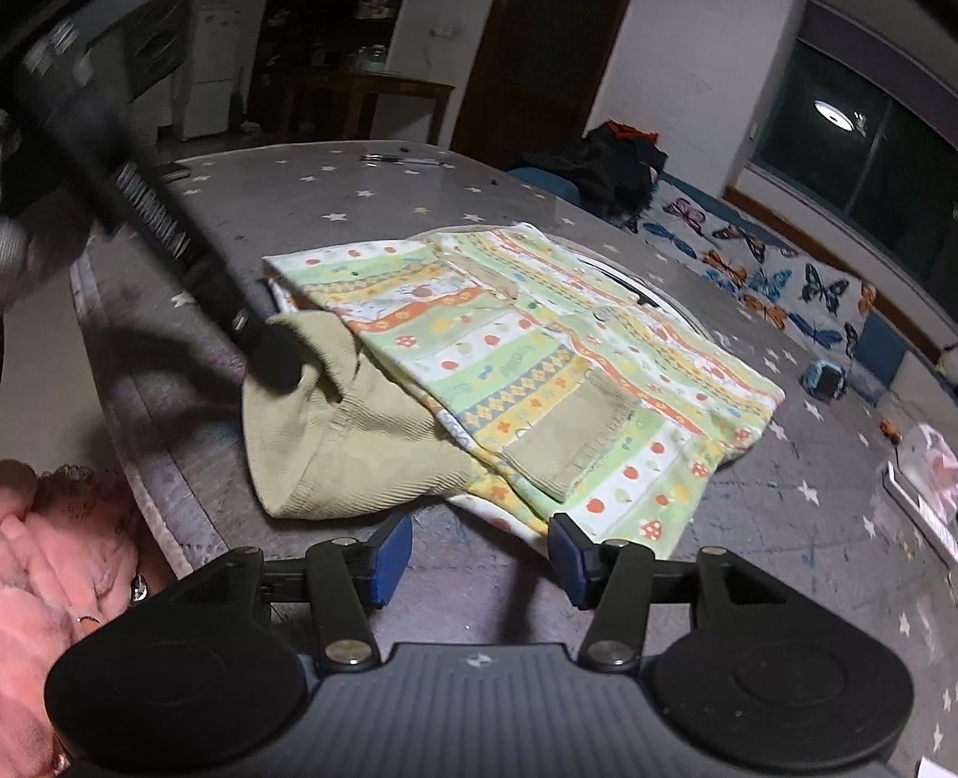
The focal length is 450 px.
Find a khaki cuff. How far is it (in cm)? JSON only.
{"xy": [569, 443], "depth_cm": 22.5}
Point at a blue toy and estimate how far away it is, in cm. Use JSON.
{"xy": [825, 376], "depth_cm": 39.8}
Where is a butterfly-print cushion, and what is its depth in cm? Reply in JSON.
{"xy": [778, 280], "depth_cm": 153.2}
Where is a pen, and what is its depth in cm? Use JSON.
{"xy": [401, 159], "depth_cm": 64.5}
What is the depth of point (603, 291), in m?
0.42
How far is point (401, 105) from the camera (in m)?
2.56
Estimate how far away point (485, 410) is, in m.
0.22
